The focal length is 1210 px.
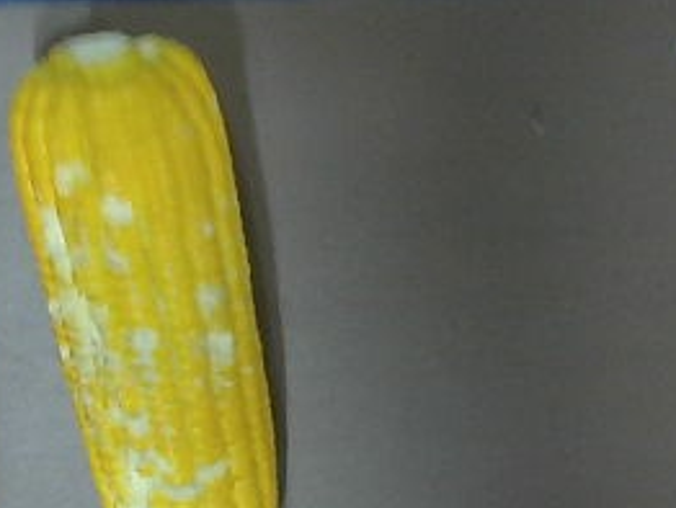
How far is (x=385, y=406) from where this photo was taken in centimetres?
34.8

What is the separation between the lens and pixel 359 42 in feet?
0.989

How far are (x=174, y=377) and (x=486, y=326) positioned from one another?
93 millimetres

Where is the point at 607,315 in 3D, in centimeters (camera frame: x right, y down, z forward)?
(7.4, 1.7, 34.2)

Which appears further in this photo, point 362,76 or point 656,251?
point 656,251

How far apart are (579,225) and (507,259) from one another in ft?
0.069

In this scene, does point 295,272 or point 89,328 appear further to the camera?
point 295,272

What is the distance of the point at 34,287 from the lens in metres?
0.322

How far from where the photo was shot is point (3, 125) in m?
0.302

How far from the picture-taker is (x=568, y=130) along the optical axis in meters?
0.317

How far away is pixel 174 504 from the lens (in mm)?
309

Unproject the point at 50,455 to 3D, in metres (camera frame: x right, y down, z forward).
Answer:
(-0.082, 0.057, 0.344)

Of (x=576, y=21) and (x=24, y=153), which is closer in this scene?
(x=24, y=153)

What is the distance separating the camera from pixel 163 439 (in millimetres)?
300

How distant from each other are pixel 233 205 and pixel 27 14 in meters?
0.070

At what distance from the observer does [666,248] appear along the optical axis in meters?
0.335

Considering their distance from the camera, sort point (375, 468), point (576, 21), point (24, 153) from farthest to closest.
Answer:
point (375, 468) → point (576, 21) → point (24, 153)

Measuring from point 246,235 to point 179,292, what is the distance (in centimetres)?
4.3

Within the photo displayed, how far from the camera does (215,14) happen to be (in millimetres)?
295

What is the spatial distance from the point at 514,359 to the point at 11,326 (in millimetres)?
139

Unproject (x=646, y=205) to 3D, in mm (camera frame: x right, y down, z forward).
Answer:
(81, -13, 328)

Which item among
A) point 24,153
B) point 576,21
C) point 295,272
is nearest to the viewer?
point 24,153

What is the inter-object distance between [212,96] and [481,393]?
0.121 meters
